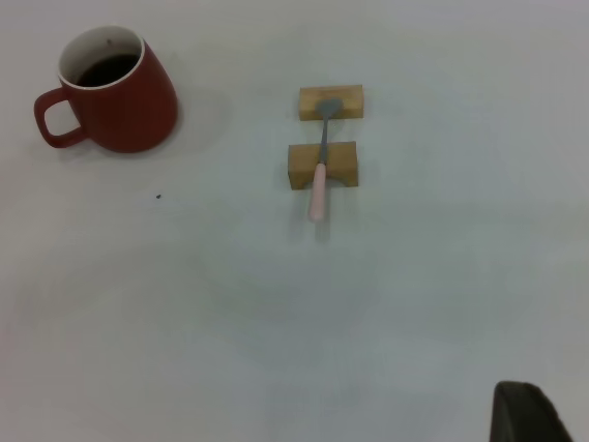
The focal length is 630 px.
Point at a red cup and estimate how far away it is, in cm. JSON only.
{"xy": [114, 92], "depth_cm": 54.0}
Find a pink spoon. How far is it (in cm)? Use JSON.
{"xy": [320, 176], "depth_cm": 54.8}
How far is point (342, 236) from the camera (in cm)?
54.5
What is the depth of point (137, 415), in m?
0.479
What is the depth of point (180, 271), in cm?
53.8
